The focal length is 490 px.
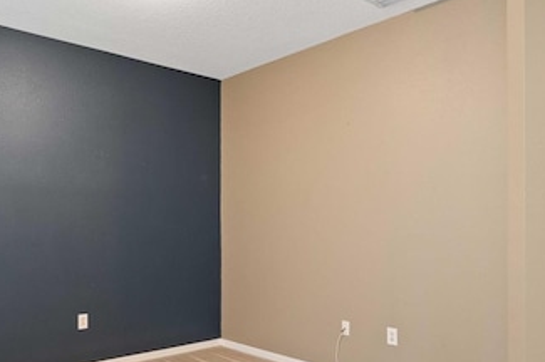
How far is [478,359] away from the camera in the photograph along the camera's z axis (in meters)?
3.10

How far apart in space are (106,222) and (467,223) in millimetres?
2727

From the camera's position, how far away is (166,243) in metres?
4.44

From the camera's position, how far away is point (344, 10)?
3584mm

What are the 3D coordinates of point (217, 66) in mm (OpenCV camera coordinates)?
(-525, -1023, 4662)

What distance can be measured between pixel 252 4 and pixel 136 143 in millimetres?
1605

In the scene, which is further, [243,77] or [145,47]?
[243,77]

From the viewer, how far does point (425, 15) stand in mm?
3559

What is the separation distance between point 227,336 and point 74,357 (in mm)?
1556

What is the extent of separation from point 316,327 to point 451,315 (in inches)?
44.8

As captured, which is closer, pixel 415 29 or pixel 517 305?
pixel 517 305

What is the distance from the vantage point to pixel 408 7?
11.7 feet

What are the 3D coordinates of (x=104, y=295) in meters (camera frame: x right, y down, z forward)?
(-1.41, 0.96, 3.93)

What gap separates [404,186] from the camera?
3556 mm

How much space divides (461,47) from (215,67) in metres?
2.18

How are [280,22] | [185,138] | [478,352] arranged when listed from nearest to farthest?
[478,352] → [280,22] → [185,138]

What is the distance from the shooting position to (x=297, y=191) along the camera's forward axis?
168 inches

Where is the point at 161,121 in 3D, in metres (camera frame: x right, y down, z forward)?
(-1.02, -0.53, 4.53)

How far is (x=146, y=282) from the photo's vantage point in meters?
4.23

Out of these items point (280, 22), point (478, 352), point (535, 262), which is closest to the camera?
point (535, 262)

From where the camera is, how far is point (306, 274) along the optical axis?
13.6ft

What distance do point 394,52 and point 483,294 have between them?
5.69 feet
